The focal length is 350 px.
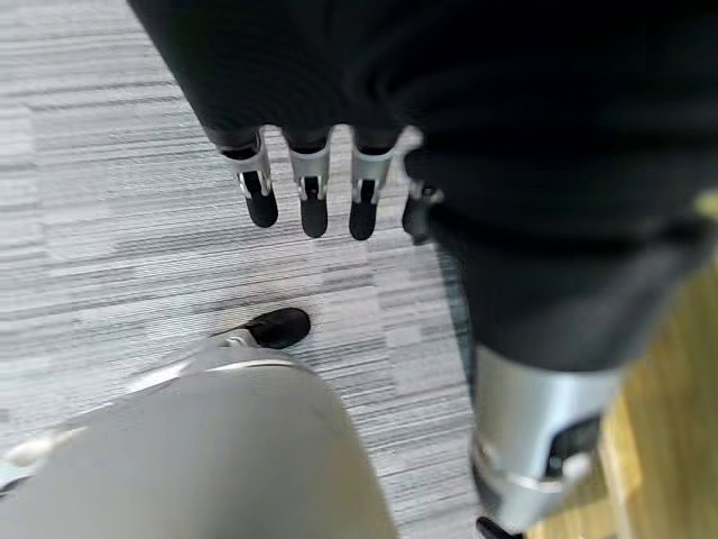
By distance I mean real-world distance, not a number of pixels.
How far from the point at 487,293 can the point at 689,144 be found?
4.1 cm

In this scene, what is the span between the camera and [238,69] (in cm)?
7.9

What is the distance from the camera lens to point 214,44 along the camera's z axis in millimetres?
76

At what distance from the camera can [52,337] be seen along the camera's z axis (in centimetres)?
51.7

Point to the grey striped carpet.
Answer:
[113, 226]

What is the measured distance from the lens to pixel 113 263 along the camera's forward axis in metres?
0.54

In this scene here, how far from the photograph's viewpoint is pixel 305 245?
2.016ft

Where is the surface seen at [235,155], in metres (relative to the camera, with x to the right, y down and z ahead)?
(-0.052, -0.053, 0.138)

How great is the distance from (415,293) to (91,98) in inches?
24.64

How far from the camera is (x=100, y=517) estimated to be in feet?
0.33

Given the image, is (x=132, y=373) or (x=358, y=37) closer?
(x=358, y=37)

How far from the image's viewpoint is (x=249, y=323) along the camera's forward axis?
22.71 inches

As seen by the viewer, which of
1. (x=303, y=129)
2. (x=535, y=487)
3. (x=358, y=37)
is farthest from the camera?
(x=535, y=487)

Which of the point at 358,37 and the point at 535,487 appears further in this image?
the point at 535,487

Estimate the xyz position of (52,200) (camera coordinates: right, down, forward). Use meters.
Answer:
(-0.479, -0.139, 0.532)

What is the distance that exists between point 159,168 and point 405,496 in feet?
2.27

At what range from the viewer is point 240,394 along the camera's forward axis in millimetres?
171

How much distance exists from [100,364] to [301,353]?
29.7 centimetres
